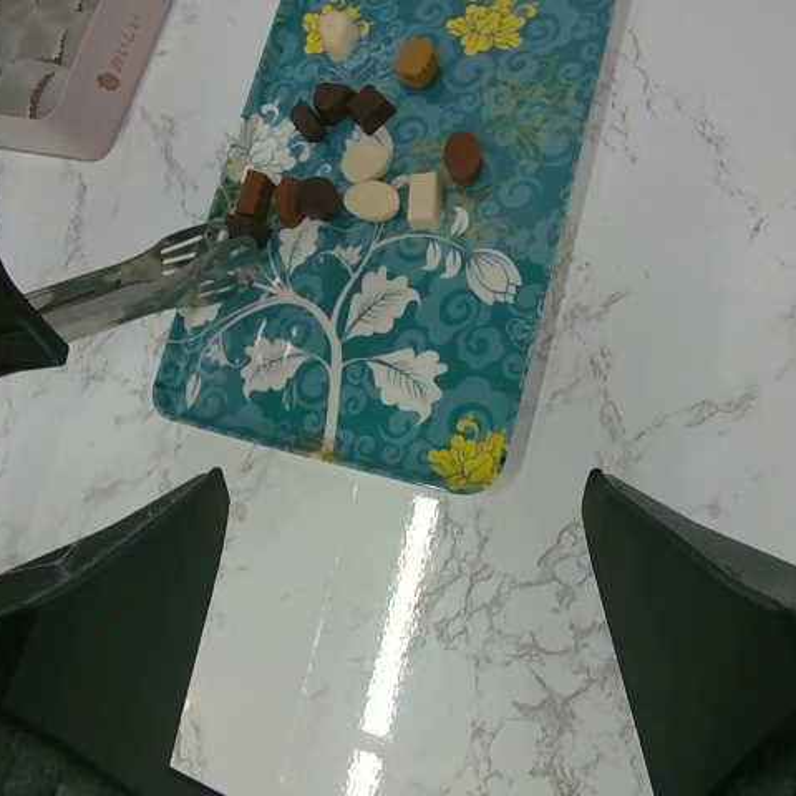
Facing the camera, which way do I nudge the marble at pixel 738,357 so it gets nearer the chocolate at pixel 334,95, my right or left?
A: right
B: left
A
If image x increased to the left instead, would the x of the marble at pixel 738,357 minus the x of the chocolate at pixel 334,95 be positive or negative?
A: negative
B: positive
A
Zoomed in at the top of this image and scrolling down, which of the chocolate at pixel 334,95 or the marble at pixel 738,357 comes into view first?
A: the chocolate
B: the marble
A
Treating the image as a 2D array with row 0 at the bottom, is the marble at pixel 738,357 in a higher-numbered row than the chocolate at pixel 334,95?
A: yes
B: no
B
